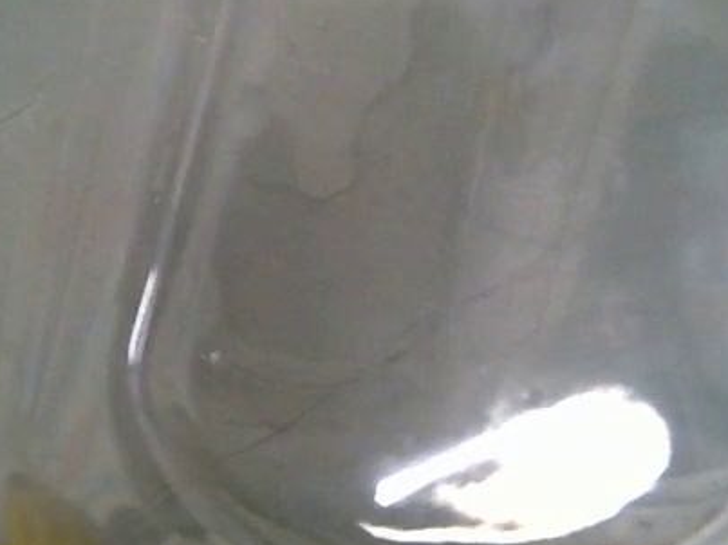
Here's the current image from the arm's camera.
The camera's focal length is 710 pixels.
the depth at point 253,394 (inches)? 3.7 inches
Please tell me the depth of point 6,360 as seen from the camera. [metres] 0.087 metres
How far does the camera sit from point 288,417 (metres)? 0.096 metres
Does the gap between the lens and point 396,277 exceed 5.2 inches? No
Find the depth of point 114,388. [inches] 3.6 inches
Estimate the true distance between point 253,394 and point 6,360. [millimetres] 33 millimetres
